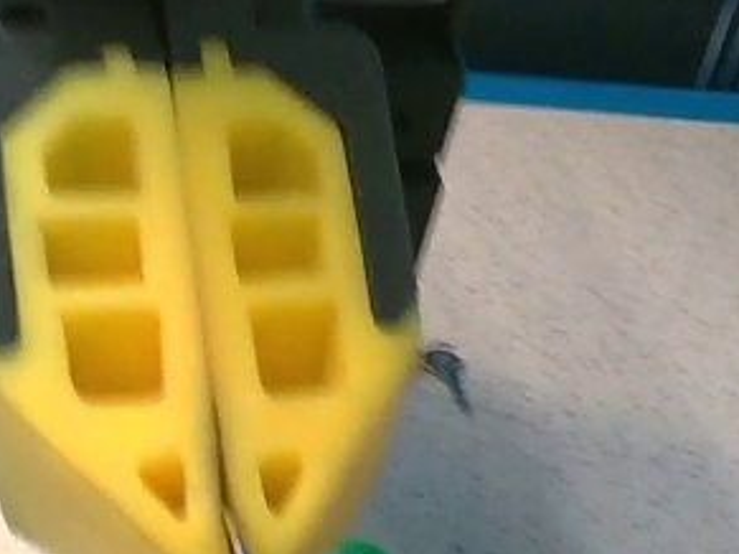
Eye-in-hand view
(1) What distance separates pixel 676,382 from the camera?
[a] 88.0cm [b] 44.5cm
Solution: b
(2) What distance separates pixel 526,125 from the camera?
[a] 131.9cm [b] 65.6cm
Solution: b
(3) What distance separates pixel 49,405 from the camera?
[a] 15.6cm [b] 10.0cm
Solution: b
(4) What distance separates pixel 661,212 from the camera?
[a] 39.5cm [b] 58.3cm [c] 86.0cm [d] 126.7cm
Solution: b
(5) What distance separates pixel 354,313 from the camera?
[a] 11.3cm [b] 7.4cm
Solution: a
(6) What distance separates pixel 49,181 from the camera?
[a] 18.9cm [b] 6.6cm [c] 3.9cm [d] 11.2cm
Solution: d
